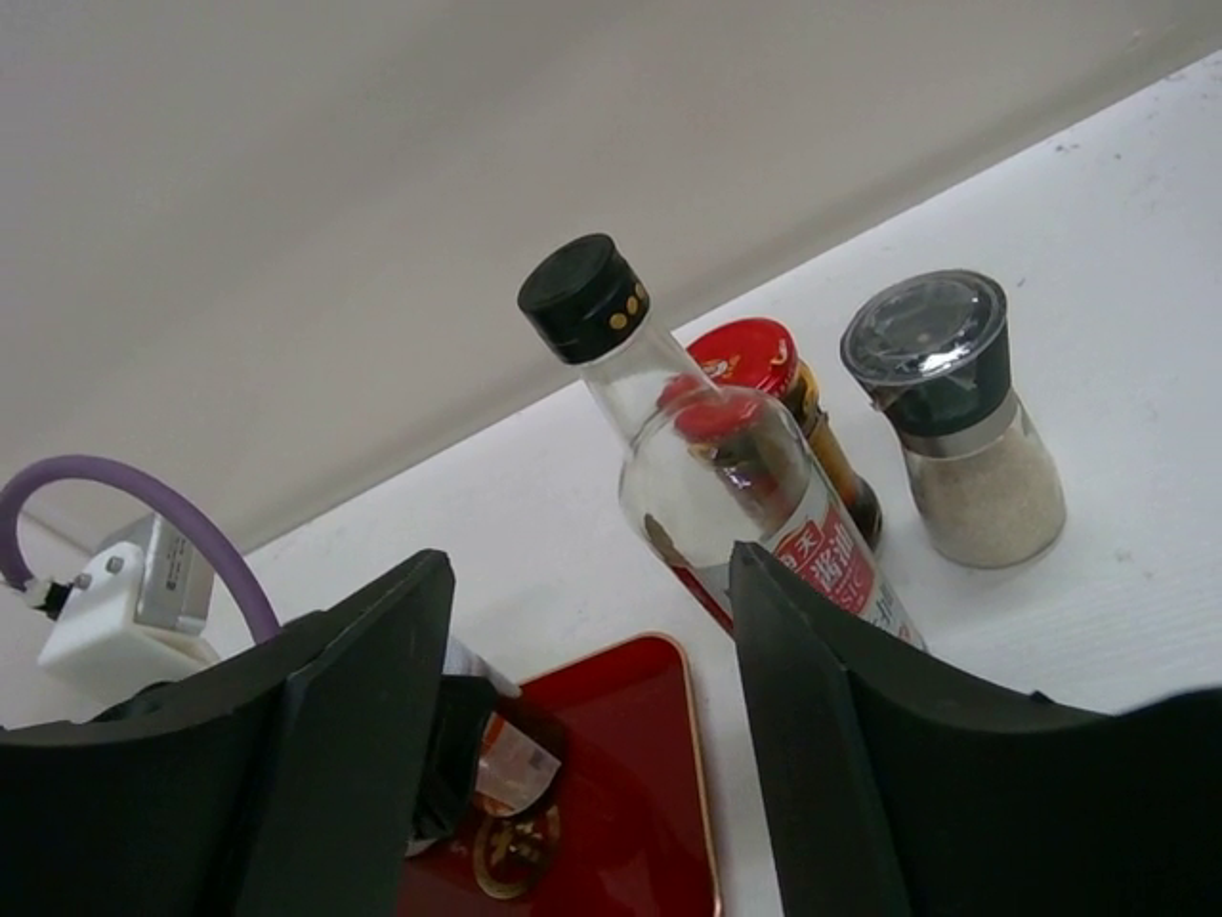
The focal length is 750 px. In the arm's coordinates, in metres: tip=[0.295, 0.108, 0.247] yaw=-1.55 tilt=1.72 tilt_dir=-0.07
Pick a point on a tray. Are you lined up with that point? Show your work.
Tray: at (621, 845)
Spot straight below the gripper: below the image
Gap right in the image ≈ -0.133 m
Gap up in the image ≈ 0.055 m
Image right, in the arm's axes = (cos(yaw), sin(yaw)) = (cos(-1.55), sin(-1.55)) = (0.021, -1.000)
Image up, in the arm's axes = (-sin(yaw), cos(yaw)) = (1.000, 0.021)
Move = gap right × image right + gap up × image up = -0.133 × (0.021, -1.000) + 0.055 × (1.000, 0.021) = (0.052, 0.134) m
Goal = tip + move = (0.295, 0.108) + (0.052, 0.134) = (0.347, 0.242) m
Length of the move = √(0.052² + 0.134²) = 0.144 m
Lined up (within 0.02 m)? 0.144 ≥ 0.02, so no
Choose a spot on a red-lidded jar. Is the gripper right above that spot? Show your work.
Red-lidded jar: at (753, 354)
Spot straight below the gripper: below the image
Gap right in the image ≈ 0.022 m
Gap up in the image ≈ 0.177 m
Image right, in the arm's axes = (cos(yaw), sin(yaw)) = (cos(-1.55), sin(-1.55)) = (0.021, -1.000)
Image up, in the arm's axes = (-sin(yaw), cos(yaw)) = (1.000, 0.021)
Move = gap right × image right + gap up × image up = 0.022 × (0.021, -1.000) + 0.177 × (1.000, 0.021) = (0.177, -0.018) m
Goal = tip + move = (0.295, 0.108) + (0.177, -0.018) = (0.472, 0.090) m
Length of the move = √(0.177² + (-0.018)²) = 0.178 m
Lined up (within 0.02 m)? 0.178 ≥ 0.02, so no
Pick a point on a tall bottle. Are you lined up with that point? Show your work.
Tall bottle: at (718, 472)
Spot straight below the gripper: below the image
Gap right in the image ≈ 0.010 m
Gap up in the image ≈ 0.071 m
Image right, in the arm's axes = (cos(yaw), sin(yaw)) = (cos(-1.55), sin(-1.55)) = (0.021, -1.000)
Image up, in the arm's axes = (-sin(yaw), cos(yaw)) = (1.000, 0.021)
Move = gap right × image right + gap up × image up = 0.010 × (0.021, -1.000) + 0.071 × (1.000, 0.021) = (0.071, -0.009) m
Goal = tip + move = (0.295, 0.108) + (0.071, -0.009) = (0.366, 0.099) m
Length of the move = √(0.071² + (-0.009)²) = 0.072 m
Lined up (within 0.02 m)? 0.072 ≥ 0.02, so no
